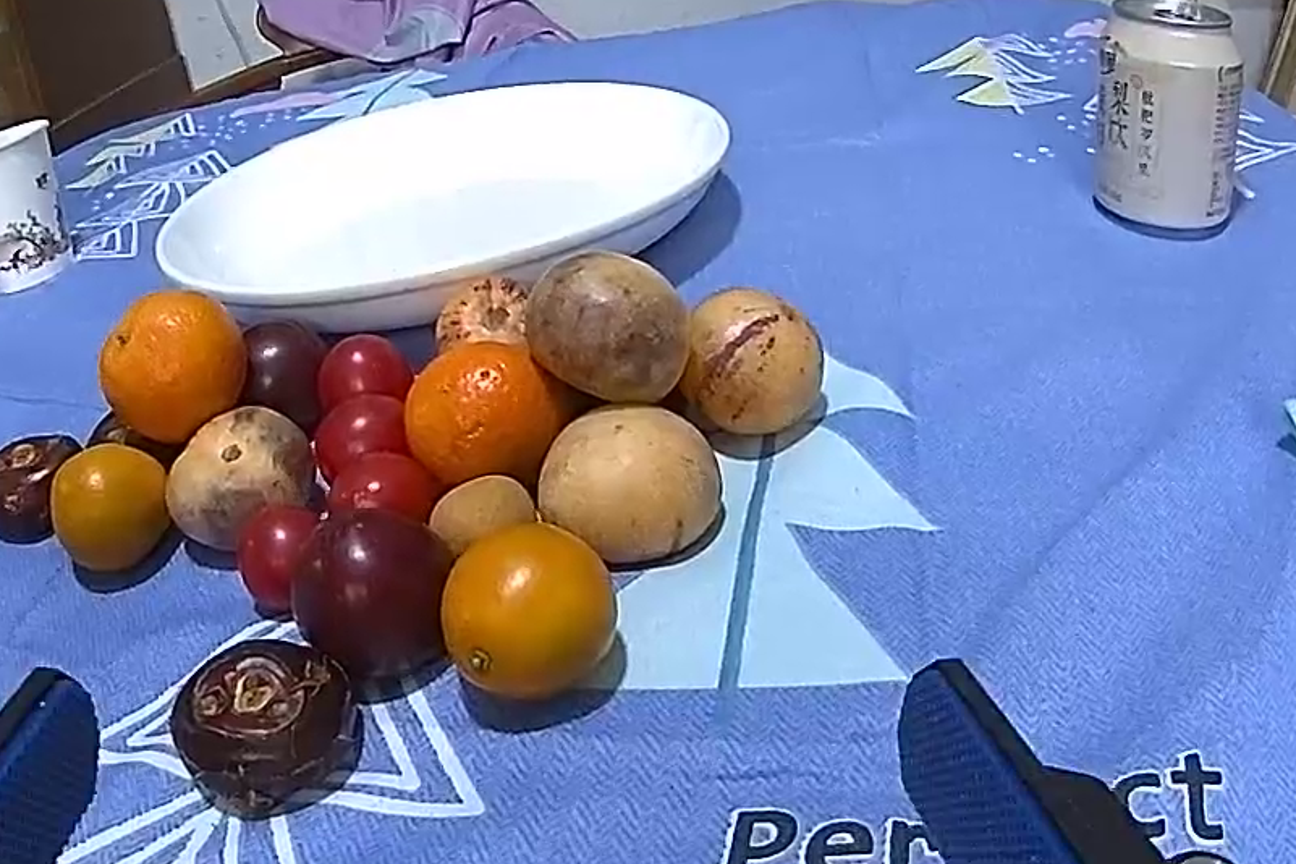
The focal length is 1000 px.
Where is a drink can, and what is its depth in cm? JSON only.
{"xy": [1165, 117], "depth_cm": 31.6}
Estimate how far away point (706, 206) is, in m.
0.43
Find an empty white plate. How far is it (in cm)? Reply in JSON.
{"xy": [450, 214], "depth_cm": 46.1}
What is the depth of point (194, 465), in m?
0.27
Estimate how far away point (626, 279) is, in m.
0.25
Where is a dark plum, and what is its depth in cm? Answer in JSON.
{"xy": [372, 573], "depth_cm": 21.7}
